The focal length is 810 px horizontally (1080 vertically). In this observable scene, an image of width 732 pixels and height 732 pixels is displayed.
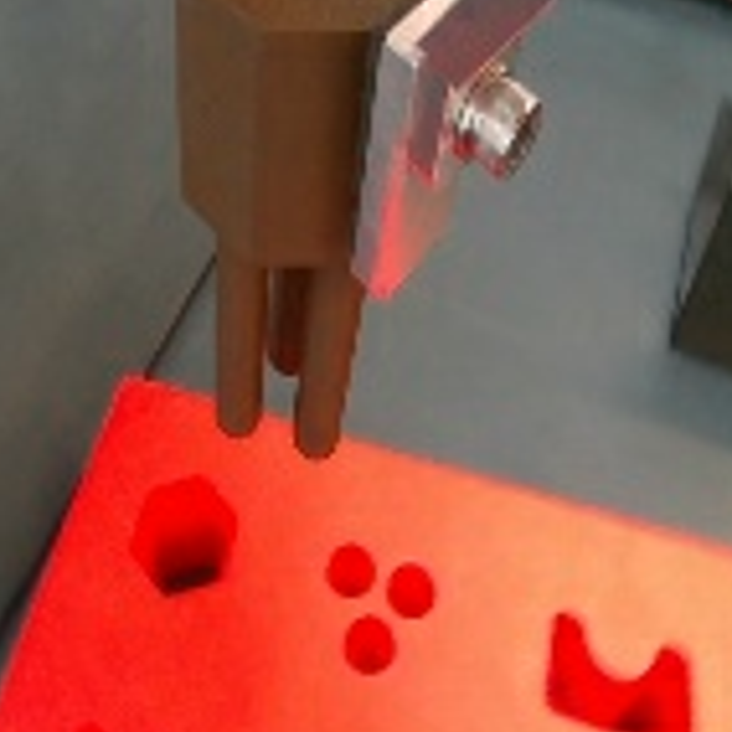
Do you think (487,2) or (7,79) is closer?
(487,2)

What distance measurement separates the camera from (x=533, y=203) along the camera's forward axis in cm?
43.6

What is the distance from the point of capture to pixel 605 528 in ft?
0.94

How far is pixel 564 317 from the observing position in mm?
400

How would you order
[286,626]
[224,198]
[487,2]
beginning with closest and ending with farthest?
[487,2], [224,198], [286,626]

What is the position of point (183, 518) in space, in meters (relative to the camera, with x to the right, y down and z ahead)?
(-0.068, 0.042, 0.295)

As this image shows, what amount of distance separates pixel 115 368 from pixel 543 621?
7.56 inches

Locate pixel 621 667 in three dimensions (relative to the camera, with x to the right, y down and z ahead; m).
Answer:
(0.077, 0.069, 0.264)

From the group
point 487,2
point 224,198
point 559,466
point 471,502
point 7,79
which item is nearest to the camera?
point 487,2

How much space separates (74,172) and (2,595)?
0.14 m

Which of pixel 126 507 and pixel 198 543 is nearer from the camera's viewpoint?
pixel 126 507

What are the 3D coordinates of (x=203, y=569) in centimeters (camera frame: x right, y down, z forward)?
(-6.4, 6.0, 31.4)

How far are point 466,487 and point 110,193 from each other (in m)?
0.18

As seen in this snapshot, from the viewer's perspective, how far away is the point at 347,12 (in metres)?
0.12

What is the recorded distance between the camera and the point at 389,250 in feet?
0.42

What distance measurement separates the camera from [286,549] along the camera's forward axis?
0.899 feet

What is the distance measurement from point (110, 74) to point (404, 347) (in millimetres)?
167

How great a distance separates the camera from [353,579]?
0.934ft

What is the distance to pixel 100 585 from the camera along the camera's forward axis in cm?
26.2

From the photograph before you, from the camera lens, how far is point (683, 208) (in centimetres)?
44.0

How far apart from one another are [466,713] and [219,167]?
0.17m

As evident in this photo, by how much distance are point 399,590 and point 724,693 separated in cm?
9.9

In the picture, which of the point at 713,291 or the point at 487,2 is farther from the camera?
the point at 713,291
